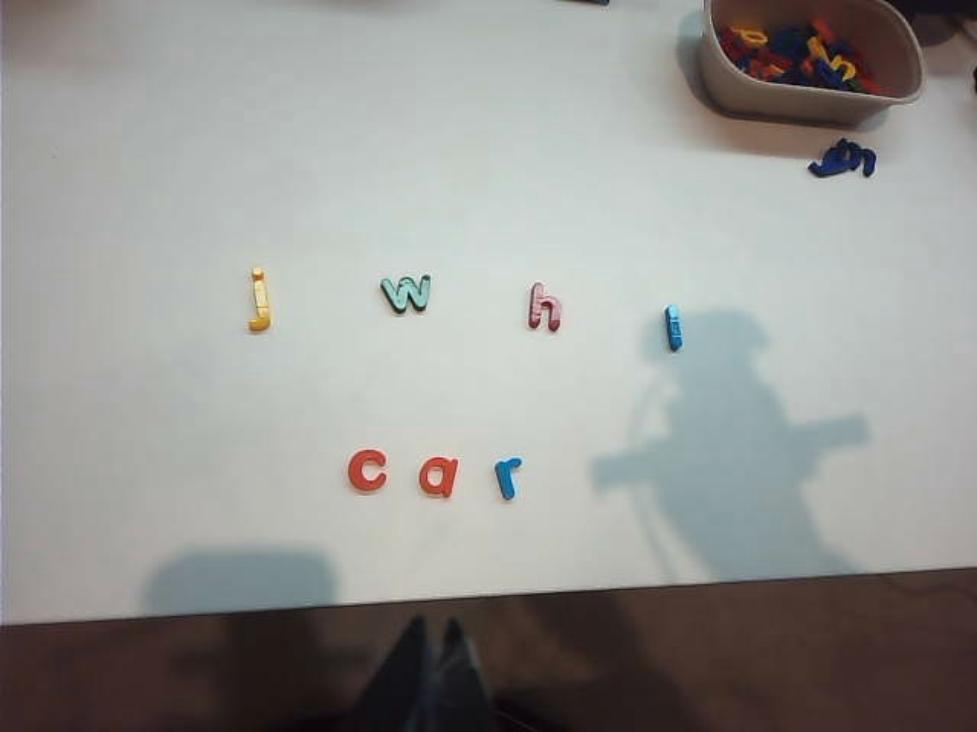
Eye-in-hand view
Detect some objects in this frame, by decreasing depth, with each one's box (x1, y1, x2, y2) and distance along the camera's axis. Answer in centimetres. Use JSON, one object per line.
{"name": "beige plastic container", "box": [699, 0, 925, 125], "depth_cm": 58.4}
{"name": "colorful plastic letter", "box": [811, 18, 837, 44], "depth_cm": 58.3}
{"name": "colorful plastic letter", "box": [731, 26, 768, 49], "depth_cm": 58.2}
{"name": "colorful plastic letter", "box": [861, 148, 876, 177], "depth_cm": 57.6}
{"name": "colorful plastic letter", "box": [837, 139, 864, 171], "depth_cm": 57.3}
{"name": "colorful plastic letter", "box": [814, 58, 843, 88], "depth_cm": 57.1}
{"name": "colorful plastic letter", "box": [808, 139, 853, 177], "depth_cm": 56.6}
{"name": "colorful plastic letter", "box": [664, 305, 684, 352], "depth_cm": 48.0}
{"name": "colorful plastic letter", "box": [528, 282, 562, 331], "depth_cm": 46.9}
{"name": "colorful plastic letter", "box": [380, 274, 430, 314], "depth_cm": 45.2}
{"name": "colorful plastic letter", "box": [495, 458, 522, 500], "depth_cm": 42.6}
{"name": "colorful plastic letter", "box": [249, 267, 270, 332], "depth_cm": 42.5}
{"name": "colorful plastic letter", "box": [418, 456, 458, 499], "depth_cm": 41.9}
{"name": "colorful plastic letter", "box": [348, 450, 386, 493], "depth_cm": 40.6}

